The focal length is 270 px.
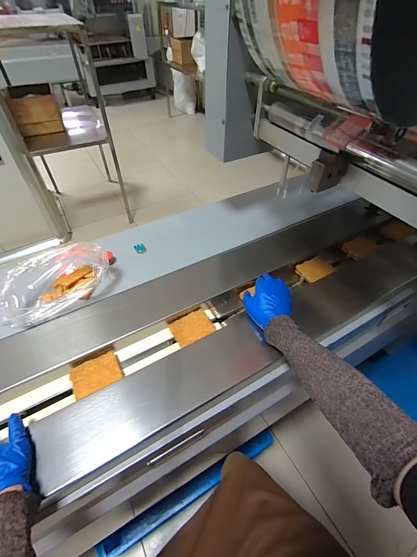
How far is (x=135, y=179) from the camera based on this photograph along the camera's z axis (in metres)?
2.438

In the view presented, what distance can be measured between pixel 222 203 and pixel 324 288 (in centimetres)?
48.1

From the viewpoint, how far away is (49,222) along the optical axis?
1.920 m

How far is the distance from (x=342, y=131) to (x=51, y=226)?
78.70 inches

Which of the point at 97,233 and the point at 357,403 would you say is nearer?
the point at 357,403

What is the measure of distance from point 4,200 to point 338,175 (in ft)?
6.463

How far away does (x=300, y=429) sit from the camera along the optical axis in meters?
1.099

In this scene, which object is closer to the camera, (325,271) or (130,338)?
(130,338)

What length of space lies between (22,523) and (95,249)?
50.2 cm

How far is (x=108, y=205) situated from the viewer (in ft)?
8.376

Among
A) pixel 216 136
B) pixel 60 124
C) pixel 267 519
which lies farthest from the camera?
pixel 60 124

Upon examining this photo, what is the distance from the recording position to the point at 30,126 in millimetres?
1700

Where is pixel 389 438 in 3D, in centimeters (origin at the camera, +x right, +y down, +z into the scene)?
(19.7, 17.3, 29.8)

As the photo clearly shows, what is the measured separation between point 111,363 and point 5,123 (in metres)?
1.632

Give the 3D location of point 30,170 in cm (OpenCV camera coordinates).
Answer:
(-107.7, -65.2, 165.9)

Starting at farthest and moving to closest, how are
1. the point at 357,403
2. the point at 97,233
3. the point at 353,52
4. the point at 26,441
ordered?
the point at 97,233 → the point at 26,441 → the point at 357,403 → the point at 353,52

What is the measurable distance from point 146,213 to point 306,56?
2.210m

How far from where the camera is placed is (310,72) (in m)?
0.334

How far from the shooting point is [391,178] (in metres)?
0.424

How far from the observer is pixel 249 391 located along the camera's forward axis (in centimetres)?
57.7

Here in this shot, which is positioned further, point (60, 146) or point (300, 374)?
point (60, 146)

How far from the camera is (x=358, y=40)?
252 millimetres

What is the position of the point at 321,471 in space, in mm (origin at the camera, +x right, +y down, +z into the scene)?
(426, 726, 1032)
